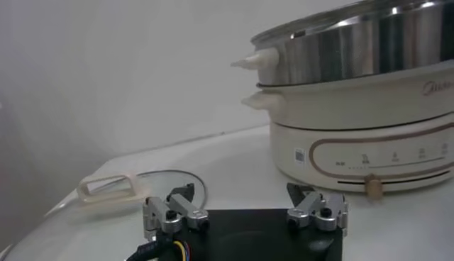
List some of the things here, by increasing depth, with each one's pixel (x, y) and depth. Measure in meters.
metal steamer pot: [364, 64], 0.234 m
white electric cooker: [358, 96], 0.247 m
glass pot lid: [69, 232], 0.347 m

